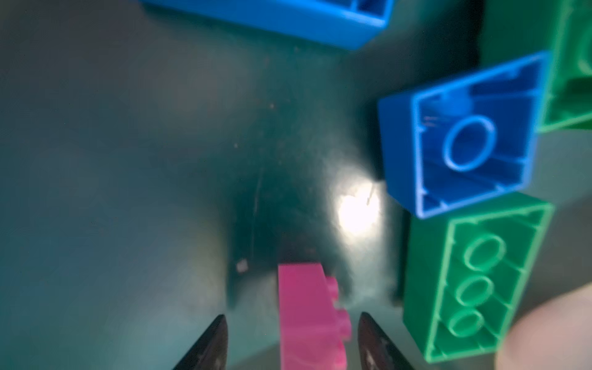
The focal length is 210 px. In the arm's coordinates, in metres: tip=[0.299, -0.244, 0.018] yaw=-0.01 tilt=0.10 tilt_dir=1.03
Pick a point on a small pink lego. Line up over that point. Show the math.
Small pink lego: at (304, 314)
Spot straight below the gripper: (290, 302)
Gap right in the image ≈ 0.003 m
Gap up in the image ≈ 0.021 m (measured parallel to the ground, though from here the point appears below the landing spot)
Image right, in the arm's axes = (cos(yaw), sin(yaw)) = (cos(-0.01), sin(-0.01)) = (1.000, -0.010)
Image up, in the arm's axes = (-sin(yaw), cos(yaw)) = (0.010, 1.000)
Move = gap right × image right + gap up × image up = 0.003 × (1.000, -0.010) + 0.021 × (0.010, 1.000) = (0.003, 0.021) m
New position = tip + move = (0.299, -0.244) + (0.003, 0.021) = (0.302, -0.223) m
Length of the move = √(0.003² + 0.021²) = 0.021 m
Already lined up (within 0.02 m)? 0.021 ≥ 0.02, so no
